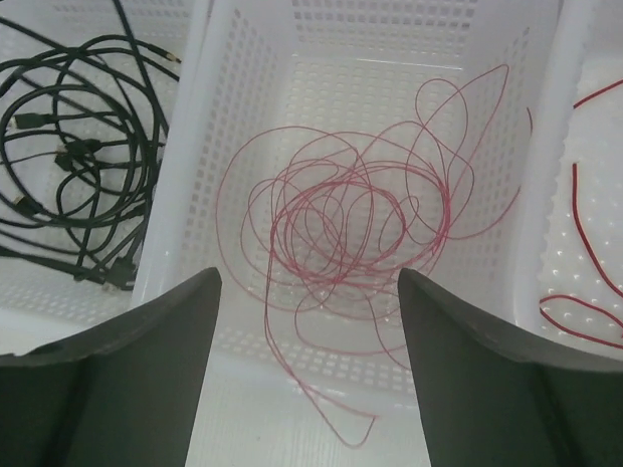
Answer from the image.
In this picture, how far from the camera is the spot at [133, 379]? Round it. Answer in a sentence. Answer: The camera is 3 in from the spot at [133, 379].
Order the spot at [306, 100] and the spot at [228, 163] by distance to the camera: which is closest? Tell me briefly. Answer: Closer: the spot at [228, 163]
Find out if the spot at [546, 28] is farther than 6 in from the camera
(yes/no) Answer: yes
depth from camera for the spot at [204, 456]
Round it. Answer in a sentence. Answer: I'd estimate 16 in.
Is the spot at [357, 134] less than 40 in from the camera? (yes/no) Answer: yes
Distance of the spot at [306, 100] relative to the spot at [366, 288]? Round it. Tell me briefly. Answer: roughly 8 in
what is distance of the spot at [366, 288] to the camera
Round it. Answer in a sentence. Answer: The camera is 16 in from the spot at [366, 288].
